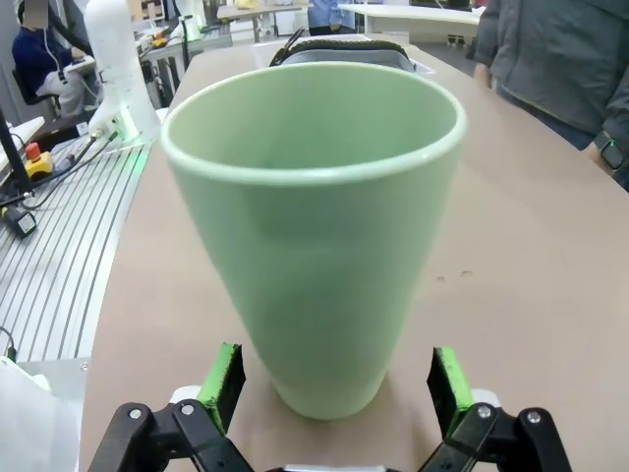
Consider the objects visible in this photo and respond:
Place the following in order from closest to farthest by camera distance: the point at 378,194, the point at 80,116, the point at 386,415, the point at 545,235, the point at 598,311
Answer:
the point at 378,194, the point at 386,415, the point at 598,311, the point at 545,235, the point at 80,116

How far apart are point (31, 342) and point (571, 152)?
2.595 feet

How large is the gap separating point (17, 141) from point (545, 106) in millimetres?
1221

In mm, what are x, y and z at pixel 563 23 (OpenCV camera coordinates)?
(382, -340, 371)

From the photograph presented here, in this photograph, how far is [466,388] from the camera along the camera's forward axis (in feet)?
0.333

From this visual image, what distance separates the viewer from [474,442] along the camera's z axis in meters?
0.078

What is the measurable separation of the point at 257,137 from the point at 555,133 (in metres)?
0.511

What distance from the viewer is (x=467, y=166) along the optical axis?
1.198 ft

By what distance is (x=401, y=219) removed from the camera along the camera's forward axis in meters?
0.080

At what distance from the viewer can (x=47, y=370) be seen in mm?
330

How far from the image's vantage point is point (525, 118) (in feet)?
1.542

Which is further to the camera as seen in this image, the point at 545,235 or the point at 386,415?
the point at 545,235

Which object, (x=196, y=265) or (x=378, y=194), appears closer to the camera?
(x=378, y=194)

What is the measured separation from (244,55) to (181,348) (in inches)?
33.14

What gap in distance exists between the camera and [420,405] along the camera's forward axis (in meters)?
0.183

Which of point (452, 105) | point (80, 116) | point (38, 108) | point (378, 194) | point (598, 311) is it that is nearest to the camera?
point (378, 194)

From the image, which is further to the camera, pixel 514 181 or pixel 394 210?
pixel 514 181

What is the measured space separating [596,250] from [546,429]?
0.272 metres

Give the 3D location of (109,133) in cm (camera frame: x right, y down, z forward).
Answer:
(-51.1, -27.8, 75.4)

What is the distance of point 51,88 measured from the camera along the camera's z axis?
1887 mm

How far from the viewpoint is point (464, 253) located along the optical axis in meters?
0.269

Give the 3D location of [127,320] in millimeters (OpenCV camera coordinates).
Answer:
(-139, 56, 234)

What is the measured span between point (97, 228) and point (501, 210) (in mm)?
617
